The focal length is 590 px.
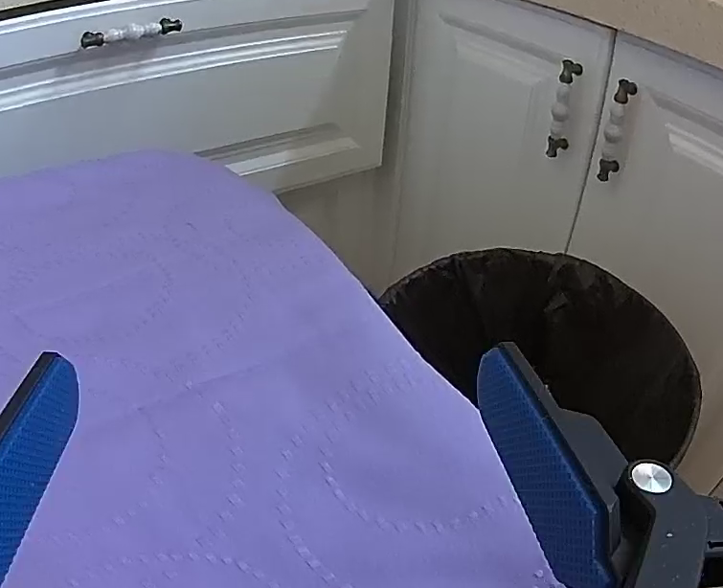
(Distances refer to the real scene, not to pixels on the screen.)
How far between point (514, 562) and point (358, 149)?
0.758 m

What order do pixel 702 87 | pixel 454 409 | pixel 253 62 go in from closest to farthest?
pixel 454 409 → pixel 702 87 → pixel 253 62

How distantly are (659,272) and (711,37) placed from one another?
273 mm

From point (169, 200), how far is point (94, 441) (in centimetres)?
22.4

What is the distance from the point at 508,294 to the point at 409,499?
1.086ft

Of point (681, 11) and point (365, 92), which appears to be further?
point (365, 92)

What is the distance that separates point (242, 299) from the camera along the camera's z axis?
0.339 metres

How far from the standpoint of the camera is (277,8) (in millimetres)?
677

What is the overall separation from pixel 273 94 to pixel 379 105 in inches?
7.59

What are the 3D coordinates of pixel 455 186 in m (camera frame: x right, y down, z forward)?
(0.142, -0.157, 0.862)

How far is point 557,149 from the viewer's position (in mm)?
658

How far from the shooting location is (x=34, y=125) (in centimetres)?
57.7

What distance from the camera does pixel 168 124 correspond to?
0.683 meters

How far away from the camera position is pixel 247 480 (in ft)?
0.808

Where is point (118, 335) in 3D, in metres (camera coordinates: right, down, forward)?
(-0.134, 0.026, 0.307)

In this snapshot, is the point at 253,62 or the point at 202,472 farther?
the point at 253,62

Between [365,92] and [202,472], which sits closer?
[202,472]

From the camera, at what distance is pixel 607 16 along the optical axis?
52.6 centimetres

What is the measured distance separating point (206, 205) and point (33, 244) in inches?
5.16

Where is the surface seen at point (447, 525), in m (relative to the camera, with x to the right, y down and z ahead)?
(0.039, 0.099, 0.235)

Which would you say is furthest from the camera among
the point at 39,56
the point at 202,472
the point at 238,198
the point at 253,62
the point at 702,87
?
the point at 253,62

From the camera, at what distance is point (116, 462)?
244mm

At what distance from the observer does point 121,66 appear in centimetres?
60.4
